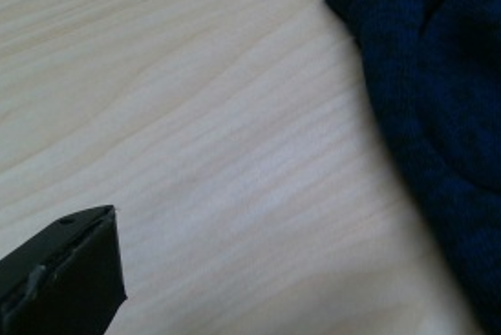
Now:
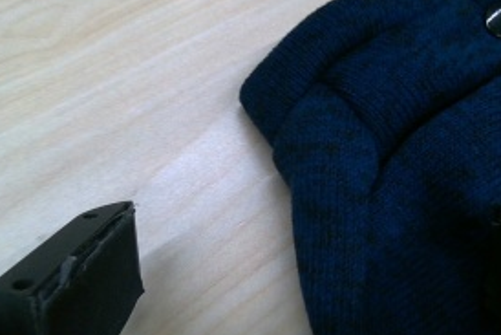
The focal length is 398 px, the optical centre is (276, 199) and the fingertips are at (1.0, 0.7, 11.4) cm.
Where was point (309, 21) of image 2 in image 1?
out of view
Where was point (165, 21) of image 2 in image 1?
out of view
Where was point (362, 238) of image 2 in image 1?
[419, 71]
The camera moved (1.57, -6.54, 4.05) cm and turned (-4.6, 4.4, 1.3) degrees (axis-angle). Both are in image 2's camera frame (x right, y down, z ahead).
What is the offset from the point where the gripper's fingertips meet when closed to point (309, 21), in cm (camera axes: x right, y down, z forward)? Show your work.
Match in image 1: out of view, so can't triangulate
Depth ≈ 10.1 cm
Right of the camera = (x − centre x) × depth ÷ focal length = (309 − 276) × 10.1 ÷ 398 = 0.8 cm
Down from the camera = (y − centre y) × depth ÷ focal length = (21 − 199) × 10.1 ÷ 398 = -4.5 cm
Offset = (right, down, depth) − fingertips = (0.8, -4.5, 10.1) − (1.0, 0.7, 11.4) = (-0.2, -5.2, -1.3) cm
Between the fingers? no
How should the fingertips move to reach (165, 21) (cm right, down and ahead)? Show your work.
Match in image 1: out of view, so can't triangulate
Depth ≈ 13.3 cm
Right of the camera = (x − centre x) × depth ÷ focal length = (165 − 276) × 13.3 ÷ 398 = -3.7 cm
Down from the camera = (y − centre y) × depth ÷ focal length = (21 − 199) × 13.3 ÷ 398 = -5.9 cm
Offset = (right, down, depth) − fingertips = (-3.7, -5.9, 13.3) − (1.0, 0.7, 11.4) = (-4.7, -6.6, 1.9) cm
Between the fingers? no
